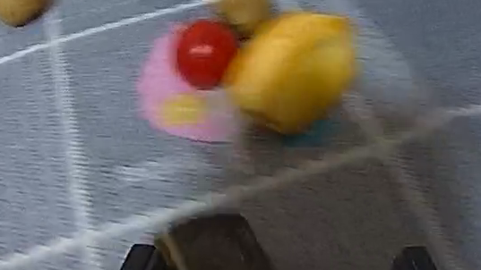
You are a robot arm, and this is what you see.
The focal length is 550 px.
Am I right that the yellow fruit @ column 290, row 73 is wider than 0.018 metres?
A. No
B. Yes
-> B. Yes
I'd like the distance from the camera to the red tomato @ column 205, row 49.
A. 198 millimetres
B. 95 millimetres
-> A. 198 millimetres
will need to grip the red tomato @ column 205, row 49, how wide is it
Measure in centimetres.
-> 2.1 centimetres.
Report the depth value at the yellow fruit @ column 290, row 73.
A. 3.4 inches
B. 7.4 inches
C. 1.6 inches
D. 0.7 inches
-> B. 7.4 inches
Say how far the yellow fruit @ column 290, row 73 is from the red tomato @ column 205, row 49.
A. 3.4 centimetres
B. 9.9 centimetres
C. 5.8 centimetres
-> A. 3.4 centimetres
